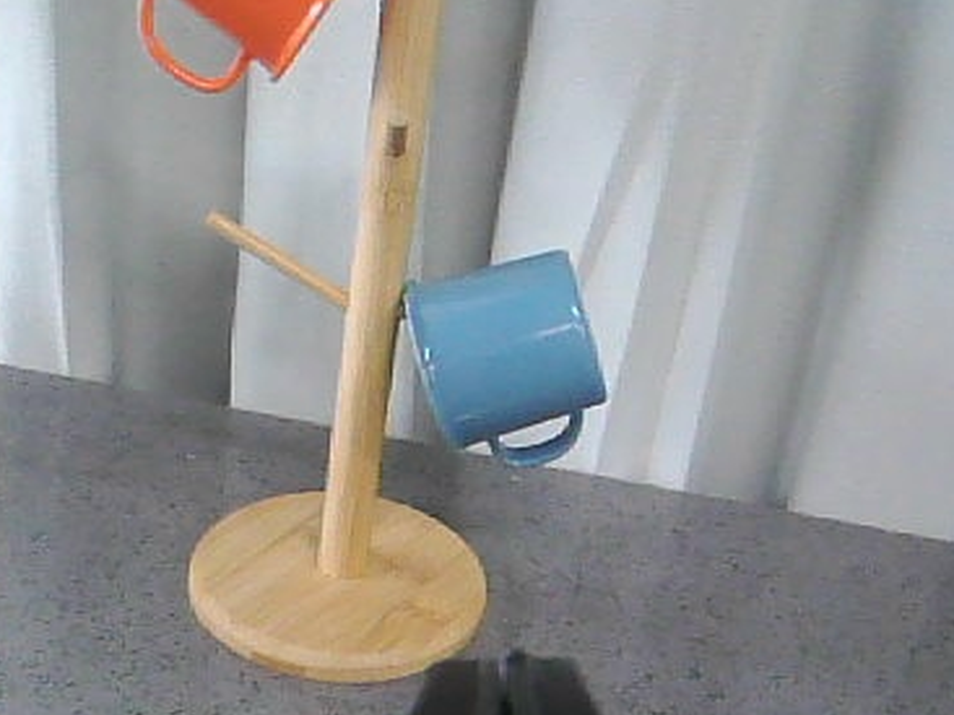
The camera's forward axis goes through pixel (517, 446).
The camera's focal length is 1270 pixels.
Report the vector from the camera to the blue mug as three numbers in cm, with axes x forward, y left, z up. (48.9, 0.5, 4.0)
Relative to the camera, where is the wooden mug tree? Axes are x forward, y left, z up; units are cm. (55.6, 7.9, -6.0)
